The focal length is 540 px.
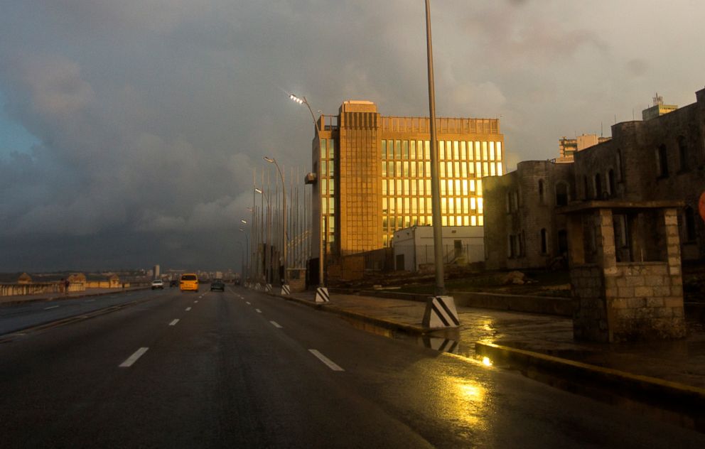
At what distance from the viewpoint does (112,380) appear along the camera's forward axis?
25.6 feet

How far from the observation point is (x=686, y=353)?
942 centimetres

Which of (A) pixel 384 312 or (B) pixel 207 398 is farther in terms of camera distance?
(A) pixel 384 312

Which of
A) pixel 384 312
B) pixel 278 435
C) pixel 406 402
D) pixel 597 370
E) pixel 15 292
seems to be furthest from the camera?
pixel 15 292

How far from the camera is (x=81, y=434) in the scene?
515cm

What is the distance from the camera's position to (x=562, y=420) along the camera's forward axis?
584 centimetres

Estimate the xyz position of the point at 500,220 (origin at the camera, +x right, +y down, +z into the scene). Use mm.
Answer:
(13624, -359, 50094)

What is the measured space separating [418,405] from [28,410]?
4.41 m

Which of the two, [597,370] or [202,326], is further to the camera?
[202,326]

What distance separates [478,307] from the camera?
23125 mm

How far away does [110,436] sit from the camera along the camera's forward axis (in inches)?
200

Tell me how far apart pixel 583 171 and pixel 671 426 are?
128ft

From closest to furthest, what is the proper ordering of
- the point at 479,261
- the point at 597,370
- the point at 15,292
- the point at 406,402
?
the point at 406,402
the point at 597,370
the point at 15,292
the point at 479,261

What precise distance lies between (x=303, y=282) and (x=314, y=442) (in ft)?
190

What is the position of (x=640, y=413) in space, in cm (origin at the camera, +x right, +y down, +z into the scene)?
(331, 217, 625)

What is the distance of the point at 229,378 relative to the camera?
26.4ft

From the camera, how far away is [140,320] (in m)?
18.8

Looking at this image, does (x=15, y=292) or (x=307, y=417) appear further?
(x=15, y=292)

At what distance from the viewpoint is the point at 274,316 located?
21.6m

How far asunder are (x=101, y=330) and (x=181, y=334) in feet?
9.05

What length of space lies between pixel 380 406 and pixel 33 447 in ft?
11.6

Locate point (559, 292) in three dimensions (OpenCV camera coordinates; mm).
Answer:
(8104, 2655, 21312)

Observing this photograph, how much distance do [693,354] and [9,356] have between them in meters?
12.2
